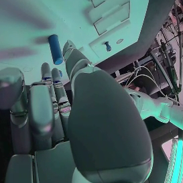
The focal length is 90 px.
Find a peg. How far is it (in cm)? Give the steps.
Position in the image: (55, 49)
Edges: (52, 35), (59, 64)
Apparent span = sqrt((59 - 52)**2 + (64 - 35)**2) = 30 px
True span ~ 4.2 cm
Distance = focal length * true span / apparent span = 90 * 4.2 / 30 = 12.6 cm
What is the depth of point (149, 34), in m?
0.283
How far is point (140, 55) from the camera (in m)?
0.531
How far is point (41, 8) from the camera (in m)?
0.093
